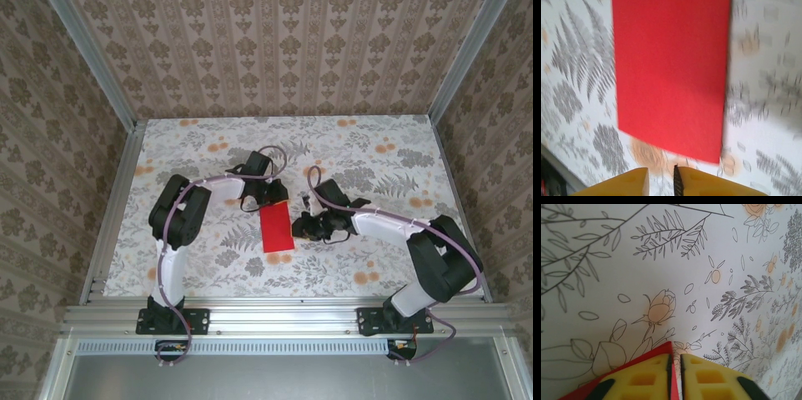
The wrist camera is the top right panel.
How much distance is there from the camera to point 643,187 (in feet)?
0.235

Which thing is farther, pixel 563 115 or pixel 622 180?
pixel 563 115

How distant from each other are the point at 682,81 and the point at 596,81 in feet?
0.353

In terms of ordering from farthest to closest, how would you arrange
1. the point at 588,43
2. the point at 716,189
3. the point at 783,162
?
the point at 588,43 > the point at 783,162 > the point at 716,189

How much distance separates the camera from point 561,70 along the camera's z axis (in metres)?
0.246

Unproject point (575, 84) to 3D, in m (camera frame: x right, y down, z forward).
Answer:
(-0.107, -0.015, 0.235)

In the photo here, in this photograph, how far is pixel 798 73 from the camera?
10.2 centimetres

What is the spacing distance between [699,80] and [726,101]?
2.0 centimetres

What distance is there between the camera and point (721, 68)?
12.1cm

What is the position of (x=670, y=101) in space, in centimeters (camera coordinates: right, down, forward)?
(-0.1, 0.2, 14.6)

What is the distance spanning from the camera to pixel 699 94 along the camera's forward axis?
0.132m

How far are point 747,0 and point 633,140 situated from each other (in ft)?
0.470

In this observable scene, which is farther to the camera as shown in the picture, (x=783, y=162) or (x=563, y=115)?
(x=563, y=115)

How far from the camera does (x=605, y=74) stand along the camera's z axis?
0.195m

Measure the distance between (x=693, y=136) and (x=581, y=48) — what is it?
14.3cm

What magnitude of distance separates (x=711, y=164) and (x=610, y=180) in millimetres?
87

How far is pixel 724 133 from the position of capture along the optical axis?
5.30 inches

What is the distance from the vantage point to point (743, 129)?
12.6 cm

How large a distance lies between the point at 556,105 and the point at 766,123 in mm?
267

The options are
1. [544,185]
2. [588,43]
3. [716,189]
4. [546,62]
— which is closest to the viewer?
[716,189]

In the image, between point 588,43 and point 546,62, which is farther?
point 546,62

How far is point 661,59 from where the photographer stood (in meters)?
0.142

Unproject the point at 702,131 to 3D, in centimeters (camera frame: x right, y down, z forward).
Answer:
(1.9, 2.1, 13.8)
